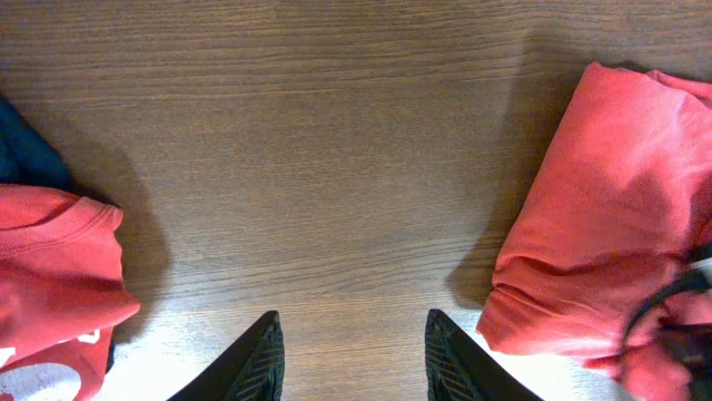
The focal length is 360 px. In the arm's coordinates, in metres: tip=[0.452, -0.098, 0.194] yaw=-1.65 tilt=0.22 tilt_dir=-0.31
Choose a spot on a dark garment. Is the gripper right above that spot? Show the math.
Dark garment: pixel (30, 163)
Where the gripper would land: (343, 182)
Gap right in the image ≈ -0.226 m
Gap up in the image ≈ 0.019 m
Image right, in the arm's axes = (cos(yaw), sin(yaw)) = (cos(-1.65), sin(-1.65)) = (-0.079, -0.997)
Image up, in the arm's axes = (-sin(yaw), cos(yaw)) = (0.997, -0.079)
Move = gap right * image right + gap up * image up = -0.226 * (-0.079, -0.997) + 0.019 * (0.997, -0.079) = (0.037, 0.224) m
Target = tip + move = (0.452, -0.098) + (0.037, 0.224) = (0.489, 0.126) m
Length of the move = sqrt(0.037^2 + 0.224^2) = 0.227 m
Lined up (within 0.02 m)? 0.227 >= 0.02, so no
